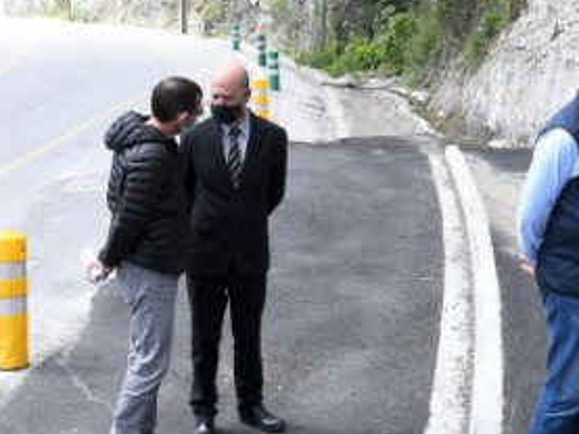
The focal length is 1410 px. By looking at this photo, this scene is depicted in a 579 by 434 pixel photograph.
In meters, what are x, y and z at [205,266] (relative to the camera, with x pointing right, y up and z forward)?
(-0.40, -0.24, 6.91)

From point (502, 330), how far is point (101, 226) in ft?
19.5

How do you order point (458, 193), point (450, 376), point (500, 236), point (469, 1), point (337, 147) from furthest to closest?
point (469, 1)
point (337, 147)
point (458, 193)
point (500, 236)
point (450, 376)

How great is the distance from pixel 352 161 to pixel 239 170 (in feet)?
32.9

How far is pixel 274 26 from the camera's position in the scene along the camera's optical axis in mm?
53362

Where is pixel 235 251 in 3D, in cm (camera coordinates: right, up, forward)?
(-26, -17, 695)

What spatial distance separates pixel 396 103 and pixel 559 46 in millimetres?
7701

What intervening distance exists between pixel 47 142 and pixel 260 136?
13730 mm

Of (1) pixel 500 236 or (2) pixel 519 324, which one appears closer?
(2) pixel 519 324

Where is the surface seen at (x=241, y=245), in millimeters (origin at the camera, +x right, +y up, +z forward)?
(-231, -138, 6959)

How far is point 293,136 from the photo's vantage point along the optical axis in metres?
21.4

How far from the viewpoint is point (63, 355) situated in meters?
8.79

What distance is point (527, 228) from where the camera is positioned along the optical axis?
18.0 feet

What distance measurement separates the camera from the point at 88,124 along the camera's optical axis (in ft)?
75.2

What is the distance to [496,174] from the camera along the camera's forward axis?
15.7 metres

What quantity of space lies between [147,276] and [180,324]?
285 cm

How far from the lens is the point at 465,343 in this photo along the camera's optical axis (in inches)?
343

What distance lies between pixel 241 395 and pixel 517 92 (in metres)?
14.0

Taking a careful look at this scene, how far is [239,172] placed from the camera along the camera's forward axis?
22.7ft

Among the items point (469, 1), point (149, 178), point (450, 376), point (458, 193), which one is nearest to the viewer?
point (149, 178)

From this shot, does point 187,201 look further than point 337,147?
No

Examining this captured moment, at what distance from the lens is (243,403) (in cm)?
727

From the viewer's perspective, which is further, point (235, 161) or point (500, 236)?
point (500, 236)
